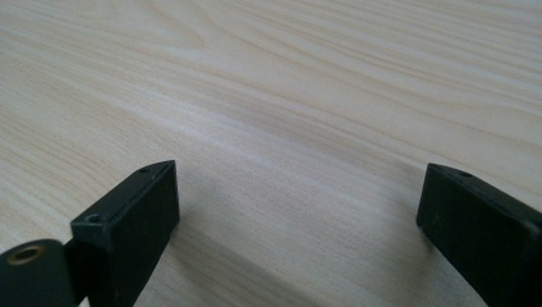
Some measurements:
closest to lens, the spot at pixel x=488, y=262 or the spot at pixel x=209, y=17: The spot at pixel x=488, y=262.
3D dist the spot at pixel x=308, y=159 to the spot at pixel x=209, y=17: 10.3 cm.
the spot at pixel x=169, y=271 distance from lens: 10.1 cm.
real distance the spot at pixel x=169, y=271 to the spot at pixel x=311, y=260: 5.2 cm.
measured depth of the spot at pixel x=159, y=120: 12.9 cm.
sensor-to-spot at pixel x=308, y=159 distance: 11.9 cm.
